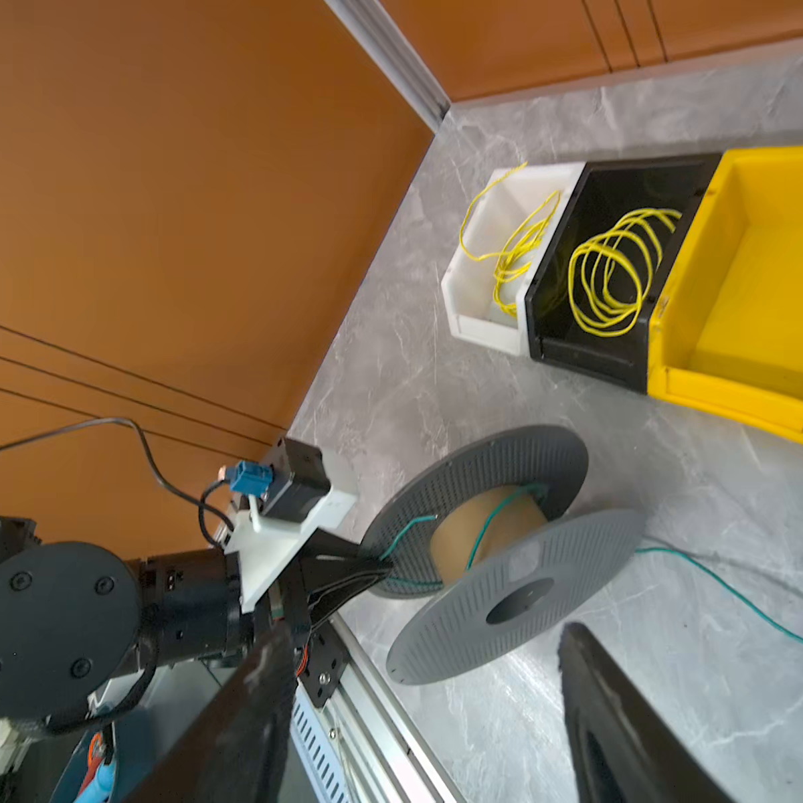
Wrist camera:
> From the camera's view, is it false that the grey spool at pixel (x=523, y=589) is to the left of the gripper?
Yes.
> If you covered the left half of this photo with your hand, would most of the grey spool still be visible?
Yes.
